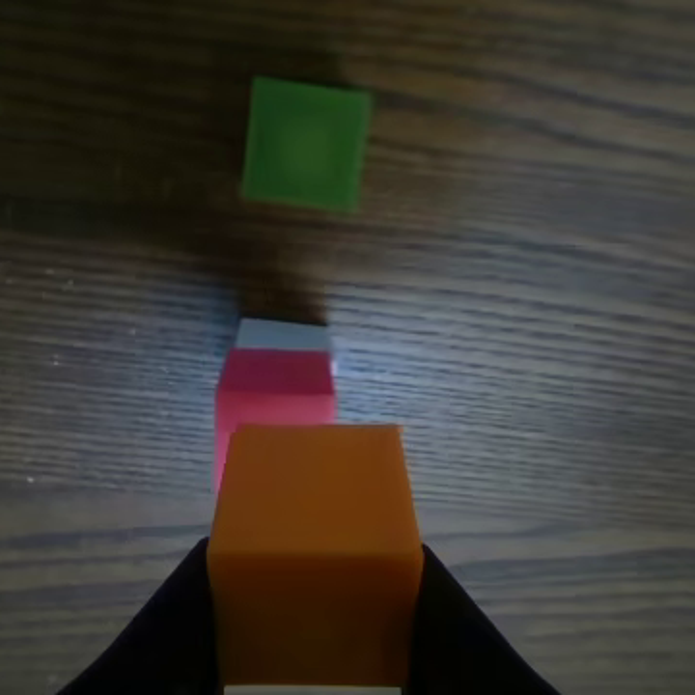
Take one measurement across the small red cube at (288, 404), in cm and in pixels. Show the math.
Actual span ≈ 2.5 cm
Edges: (214, 403), (334, 406)
Span in pixels = √((334 − 214)² + (406 − 403)²) = 120 px
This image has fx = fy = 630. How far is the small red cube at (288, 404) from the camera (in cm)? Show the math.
Distance = focal length × actual span ÷ span in pixels = 630 × 2.5 ÷ 120 = 13.1 cm
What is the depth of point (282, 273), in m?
0.174
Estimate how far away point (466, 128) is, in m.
0.162
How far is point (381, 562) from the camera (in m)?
0.078
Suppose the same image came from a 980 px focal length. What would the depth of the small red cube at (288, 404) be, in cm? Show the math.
Distance = focal length × actual span ÷ span in pixels = 980 × 2.5 ÷ 120 = 20.4 cm
